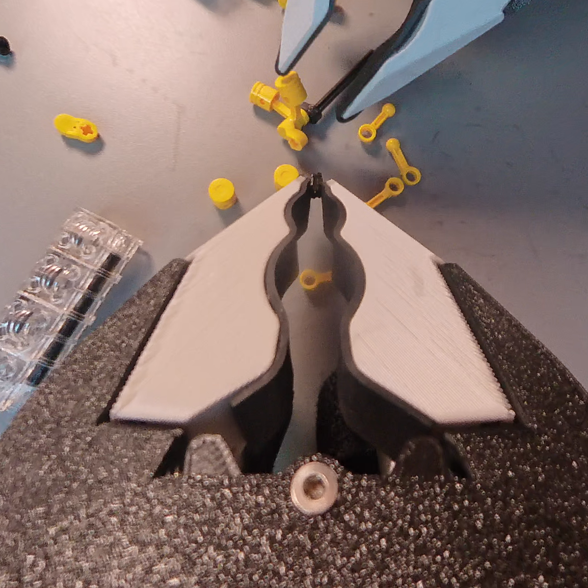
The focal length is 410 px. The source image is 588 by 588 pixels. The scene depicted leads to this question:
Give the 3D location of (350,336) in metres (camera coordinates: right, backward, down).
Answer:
(0.011, -0.080, 0.007)

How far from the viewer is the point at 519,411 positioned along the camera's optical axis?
0.07 meters

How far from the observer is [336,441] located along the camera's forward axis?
0.16m

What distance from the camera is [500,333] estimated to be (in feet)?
0.26

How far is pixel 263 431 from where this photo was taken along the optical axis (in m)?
0.08

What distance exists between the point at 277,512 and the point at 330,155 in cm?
14.4

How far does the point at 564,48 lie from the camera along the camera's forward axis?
7.03 inches

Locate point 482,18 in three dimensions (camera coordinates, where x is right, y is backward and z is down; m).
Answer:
(0.062, -0.118, -0.091)

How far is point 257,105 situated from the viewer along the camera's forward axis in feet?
0.55

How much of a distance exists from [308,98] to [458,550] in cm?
16.7

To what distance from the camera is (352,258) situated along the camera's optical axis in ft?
0.33

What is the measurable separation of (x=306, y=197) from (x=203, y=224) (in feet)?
0.20

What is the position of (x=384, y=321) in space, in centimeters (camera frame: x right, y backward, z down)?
(1.8, -8.2, 0.5)

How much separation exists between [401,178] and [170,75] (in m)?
0.11

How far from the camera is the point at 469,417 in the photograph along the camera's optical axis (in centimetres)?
6.7

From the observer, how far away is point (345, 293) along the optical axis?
0.11 m
